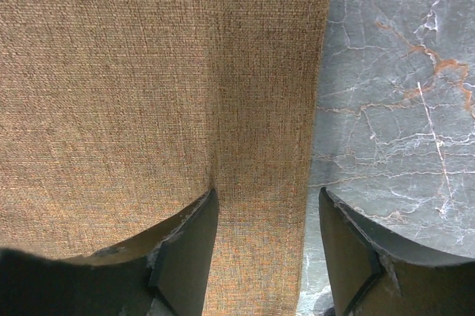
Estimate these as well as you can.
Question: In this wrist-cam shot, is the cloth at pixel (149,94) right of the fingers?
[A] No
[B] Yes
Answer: A

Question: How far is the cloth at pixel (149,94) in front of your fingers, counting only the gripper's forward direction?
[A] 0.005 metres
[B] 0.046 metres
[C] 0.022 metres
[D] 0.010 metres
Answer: C

